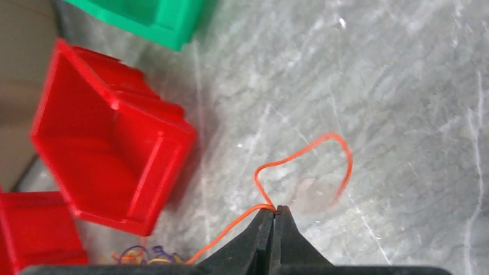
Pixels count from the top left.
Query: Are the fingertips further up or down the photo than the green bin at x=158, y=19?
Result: The fingertips are further down in the photo.
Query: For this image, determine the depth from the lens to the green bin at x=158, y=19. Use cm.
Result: The green bin at x=158, y=19 sits 27.7 cm from the camera.
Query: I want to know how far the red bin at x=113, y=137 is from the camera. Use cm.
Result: The distance from the camera to the red bin at x=113, y=137 comes out to 39.0 cm.
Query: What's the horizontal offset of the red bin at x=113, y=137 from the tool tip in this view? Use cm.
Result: To be in line with the red bin at x=113, y=137, the fingertips should slide 21.2 cm left.
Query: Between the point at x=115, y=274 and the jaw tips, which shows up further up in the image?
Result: In the image, the jaw tips appear further up.
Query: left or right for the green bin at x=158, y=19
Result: Relative to the gripper, the green bin at x=158, y=19 is on the left.
